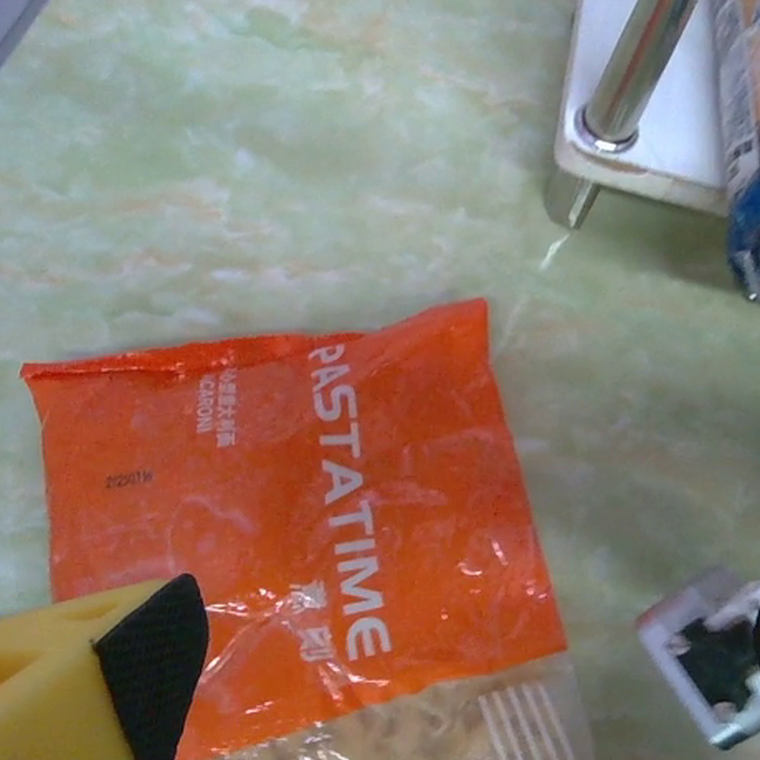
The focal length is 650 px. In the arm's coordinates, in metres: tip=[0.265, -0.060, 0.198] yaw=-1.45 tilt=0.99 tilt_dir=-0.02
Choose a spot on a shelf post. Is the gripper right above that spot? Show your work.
Shelf post: at (636, 61)
Spot straight below the gripper: (390, 645)
Offset right in the image ≈ 0.075 m
Offset up in the image ≈ 0.213 m
Image right, in the arm's axes = (cos(yaw), sin(yaw)) = (cos(-1.45), sin(-1.45)) = (0.121, -0.993)
Image up, in the arm's axes = (-sin(yaw), cos(yaw)) = (0.993, 0.121)
Move = offset right · image right + offset up · image up = 0.075 · (0.121, -0.993) + 0.213 · (0.993, 0.121) = (0.221, -0.049) m
New position = tip + move = (0.265, -0.060) + (0.221, -0.049) = (0.486, -0.109) m
Distance to move = √(0.221² + (-0.049)²) = 0.226 m
Lined up (within 0.02 m)? 0.226 ≥ 0.02, so no
